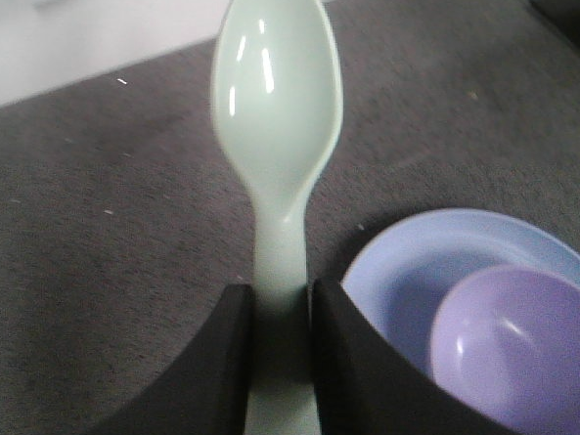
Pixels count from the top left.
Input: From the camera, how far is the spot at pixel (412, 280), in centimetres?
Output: Around 38.6 centimetres.
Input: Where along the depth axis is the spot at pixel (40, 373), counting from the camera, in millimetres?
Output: Around 347 millimetres.
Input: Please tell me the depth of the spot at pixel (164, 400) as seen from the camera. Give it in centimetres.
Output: Around 7.1 centimetres.
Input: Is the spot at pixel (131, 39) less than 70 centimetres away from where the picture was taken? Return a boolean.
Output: True
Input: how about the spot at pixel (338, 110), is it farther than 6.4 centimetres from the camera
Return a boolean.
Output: True
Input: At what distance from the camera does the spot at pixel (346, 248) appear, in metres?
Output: Around 0.402 metres.
